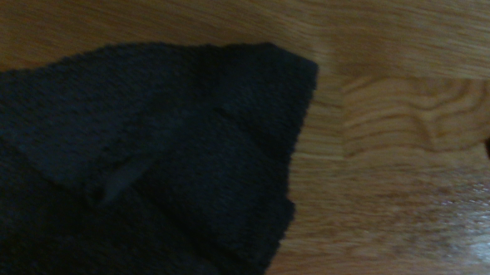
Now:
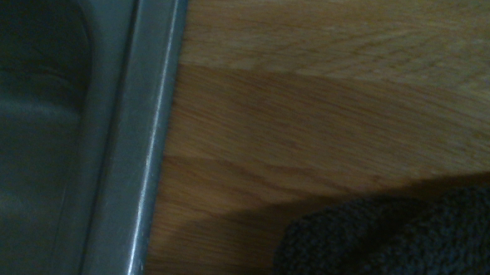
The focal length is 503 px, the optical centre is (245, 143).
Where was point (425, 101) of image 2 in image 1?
[170, 3]
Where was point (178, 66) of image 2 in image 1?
out of view
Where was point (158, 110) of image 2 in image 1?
out of view
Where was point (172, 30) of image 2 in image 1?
out of view
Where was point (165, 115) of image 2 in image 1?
out of view
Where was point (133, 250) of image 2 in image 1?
out of view
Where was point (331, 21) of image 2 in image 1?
out of view
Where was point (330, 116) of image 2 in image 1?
[88, 19]
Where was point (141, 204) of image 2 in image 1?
out of view
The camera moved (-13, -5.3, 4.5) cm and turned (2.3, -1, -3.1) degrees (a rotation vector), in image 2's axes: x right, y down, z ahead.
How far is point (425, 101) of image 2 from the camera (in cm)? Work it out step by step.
Match in image 1: (170, 3)
Lens distortion: small
Corrected for the turn = (170, 3) rotated by (-2.3, 1, 3.1) degrees = (187, 21)
Shift in x = 187 - 425 = -238 px
Pixels from centre = 187 - 245 = -58 px
Depth = (focal length × move right - pixels from centre × move ahead) / shift = (503 × (-13) - (-58) × 4.5) / (-238) = (-6539 - (-261)) / (-238) = -6278 / (-238) = 26.4 cm
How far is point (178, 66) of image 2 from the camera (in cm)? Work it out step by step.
Match in image 1: out of view, so can't triangulate
Depth ≈ 27.3 cm
